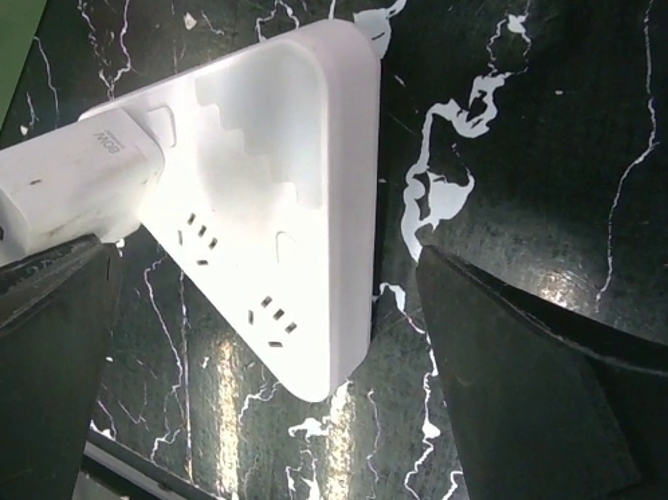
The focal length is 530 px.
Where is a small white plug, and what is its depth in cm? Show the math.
Location: (77, 181)
Opposite edges: (46, 134), (80, 235)
Size in the image = √((80 - 46)² + (235 - 134)²) = 107 px
True size ≈ 3.5 cm
Depth = focal length · true size / size in the image = 530 · 3.5 / 107 = 17.3 cm
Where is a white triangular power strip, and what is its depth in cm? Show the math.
Location: (262, 201)
Opposite edges: (219, 60), (343, 380)
Size in the image = √((343 - 219)² + (380 - 60)²) = 343 px
True size ≈ 12.0 cm
Depth = focal length · true size / size in the image = 530 · 12.0 / 343 = 18.5 cm
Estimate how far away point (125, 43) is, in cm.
23.9
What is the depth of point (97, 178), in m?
0.172
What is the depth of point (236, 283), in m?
0.195
